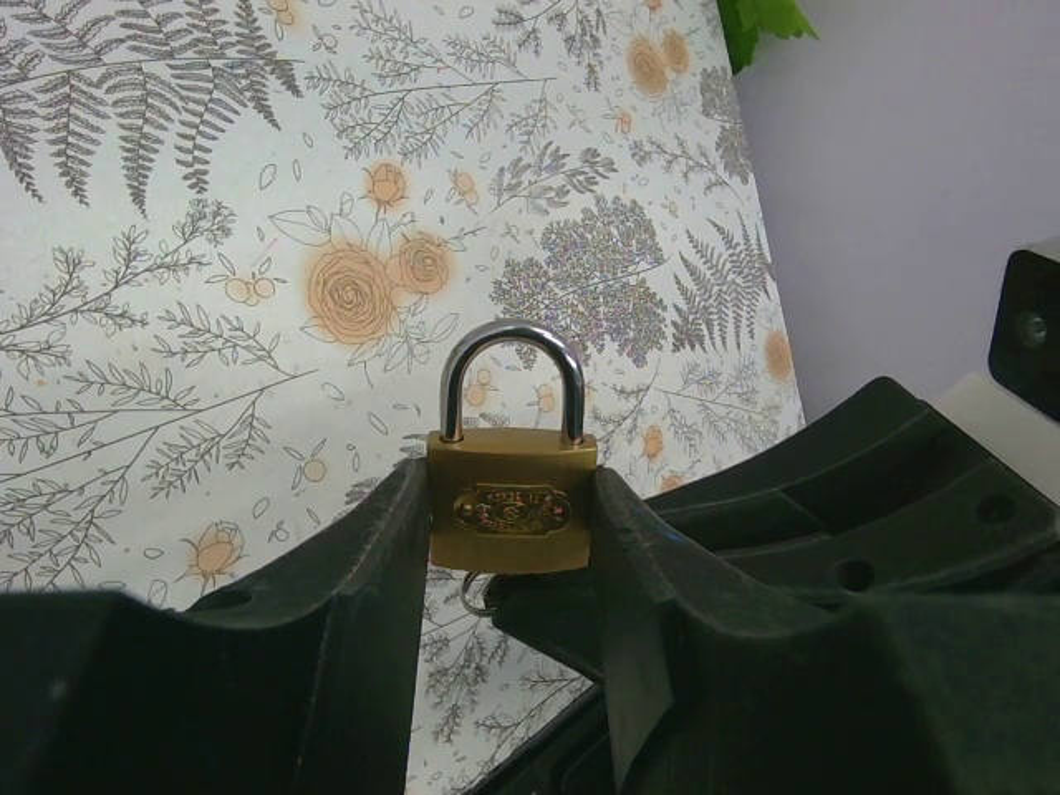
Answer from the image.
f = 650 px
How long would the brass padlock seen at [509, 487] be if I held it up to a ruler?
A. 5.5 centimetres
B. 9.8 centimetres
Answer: A
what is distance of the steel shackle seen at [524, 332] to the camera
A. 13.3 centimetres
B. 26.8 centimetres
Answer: A
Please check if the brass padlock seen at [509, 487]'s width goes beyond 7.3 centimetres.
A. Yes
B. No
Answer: B
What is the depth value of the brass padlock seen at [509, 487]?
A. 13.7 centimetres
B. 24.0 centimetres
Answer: A
